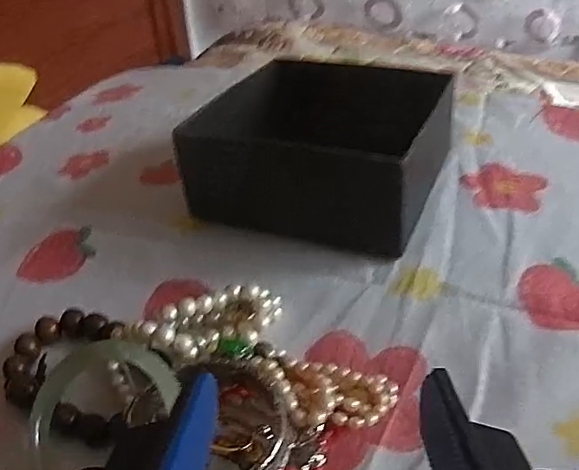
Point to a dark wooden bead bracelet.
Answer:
(44, 351)

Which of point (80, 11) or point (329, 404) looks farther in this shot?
point (80, 11)

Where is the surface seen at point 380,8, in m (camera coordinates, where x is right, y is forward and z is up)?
(0.362, 2.034, 0.935)

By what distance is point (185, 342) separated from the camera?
0.201 m

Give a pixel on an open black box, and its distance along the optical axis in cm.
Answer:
(322, 159), 24.3 cm

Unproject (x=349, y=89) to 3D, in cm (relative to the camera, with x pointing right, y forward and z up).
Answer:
(3.9, 34.6, 9.7)

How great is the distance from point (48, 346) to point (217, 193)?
121 mm

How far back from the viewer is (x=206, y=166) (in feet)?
0.922

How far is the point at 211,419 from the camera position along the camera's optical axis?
10.7cm

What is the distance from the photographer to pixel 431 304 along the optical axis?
23.7 centimetres

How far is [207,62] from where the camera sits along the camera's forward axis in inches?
51.56

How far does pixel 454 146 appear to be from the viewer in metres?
0.355

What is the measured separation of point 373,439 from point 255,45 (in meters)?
1.334

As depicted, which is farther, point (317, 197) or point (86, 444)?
point (317, 197)

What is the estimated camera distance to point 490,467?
0.249 ft

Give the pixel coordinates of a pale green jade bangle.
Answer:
(100, 373)

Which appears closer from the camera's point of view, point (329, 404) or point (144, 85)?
point (329, 404)

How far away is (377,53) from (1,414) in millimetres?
1308

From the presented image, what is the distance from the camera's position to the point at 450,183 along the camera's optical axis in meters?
0.318

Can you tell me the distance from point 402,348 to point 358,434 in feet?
0.153
